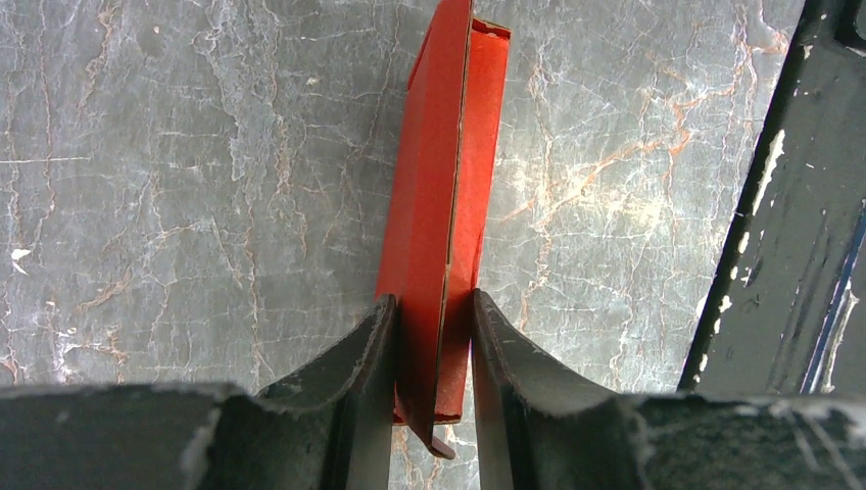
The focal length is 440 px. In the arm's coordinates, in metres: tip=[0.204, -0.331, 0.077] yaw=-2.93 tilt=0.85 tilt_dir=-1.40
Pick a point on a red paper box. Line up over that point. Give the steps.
Red paper box: pixel (437, 214)
Going straight down, the gripper lands at: (434, 301)
Gap right in the picture ≈ 0.000 m
Gap up in the picture ≈ 0.029 m
Picture right, in the arm's axes = (cos(yaw), sin(yaw)) = (cos(-2.93), sin(-2.93)) = (-0.978, -0.210)
Picture up, in the arm's axes = (-sin(yaw), cos(yaw)) = (0.210, -0.978)
Move = gap right × picture right + gap up × picture up = 0.000 × (-0.978, -0.210) + 0.029 × (0.210, -0.978) = (0.006, -0.028) m
Goal = tip + move = (0.204, -0.331) + (0.006, -0.028) = (0.210, -0.359) m
Length of the move = √(0.006² + (-0.028)²) = 0.029 m
Already lined up (within 0.02 m)? 0.029 ≥ 0.02, so no
